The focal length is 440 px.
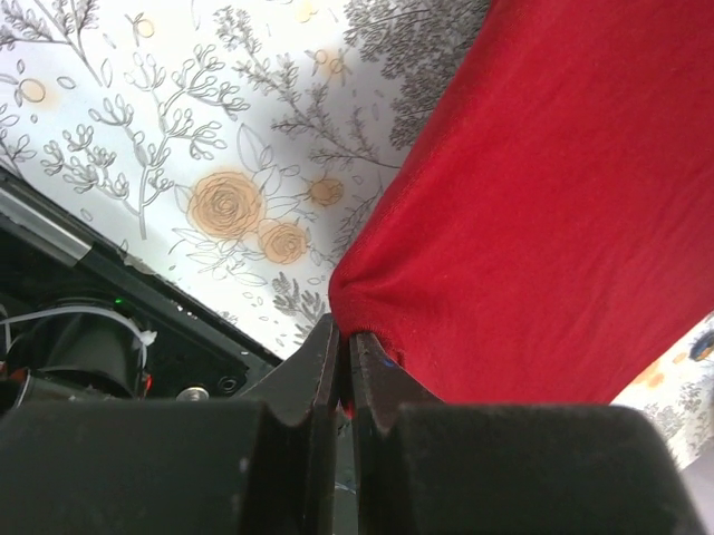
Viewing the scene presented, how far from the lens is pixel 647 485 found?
3.0cm

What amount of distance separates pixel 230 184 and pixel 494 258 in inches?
7.20

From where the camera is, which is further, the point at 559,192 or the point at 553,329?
the point at 553,329

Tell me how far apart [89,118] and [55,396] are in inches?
4.94

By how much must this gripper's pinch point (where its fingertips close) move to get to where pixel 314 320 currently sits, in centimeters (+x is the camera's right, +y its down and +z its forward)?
(-2.2, 1.5, 14.8)

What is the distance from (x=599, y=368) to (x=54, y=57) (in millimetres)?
491

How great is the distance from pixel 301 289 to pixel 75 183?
0.137 m

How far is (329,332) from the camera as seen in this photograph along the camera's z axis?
12.3 cm

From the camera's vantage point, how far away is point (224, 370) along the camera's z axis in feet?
0.955

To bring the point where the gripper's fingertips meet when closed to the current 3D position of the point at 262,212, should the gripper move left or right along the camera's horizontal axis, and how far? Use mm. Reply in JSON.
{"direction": "left", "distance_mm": 47}

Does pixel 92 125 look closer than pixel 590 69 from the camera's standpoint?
Yes

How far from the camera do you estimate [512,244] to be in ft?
1.001

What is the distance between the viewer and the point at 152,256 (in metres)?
0.239

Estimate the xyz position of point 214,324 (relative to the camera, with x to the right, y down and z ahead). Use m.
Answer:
(-0.084, 0.033, 0.274)

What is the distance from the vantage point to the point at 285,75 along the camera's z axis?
216mm

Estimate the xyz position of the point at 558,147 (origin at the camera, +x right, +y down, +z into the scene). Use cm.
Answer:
(13.5, -8.0, 27.9)

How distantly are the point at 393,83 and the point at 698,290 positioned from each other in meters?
0.404

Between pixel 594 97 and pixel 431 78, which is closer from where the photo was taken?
pixel 431 78

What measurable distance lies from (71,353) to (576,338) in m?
0.383

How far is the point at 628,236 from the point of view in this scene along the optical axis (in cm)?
35.4

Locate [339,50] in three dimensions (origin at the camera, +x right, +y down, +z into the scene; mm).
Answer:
(-4, -111, 219)

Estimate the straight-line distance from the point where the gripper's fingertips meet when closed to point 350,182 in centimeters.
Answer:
12.8

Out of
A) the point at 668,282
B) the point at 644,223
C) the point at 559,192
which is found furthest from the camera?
the point at 668,282

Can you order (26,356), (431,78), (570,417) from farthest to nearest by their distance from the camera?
(431,78) > (26,356) > (570,417)

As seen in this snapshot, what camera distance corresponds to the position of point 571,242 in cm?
33.0

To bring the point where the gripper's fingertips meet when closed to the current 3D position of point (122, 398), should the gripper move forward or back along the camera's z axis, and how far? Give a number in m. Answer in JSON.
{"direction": "forward", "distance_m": 0.049}

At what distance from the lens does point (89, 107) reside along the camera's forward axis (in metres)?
0.196
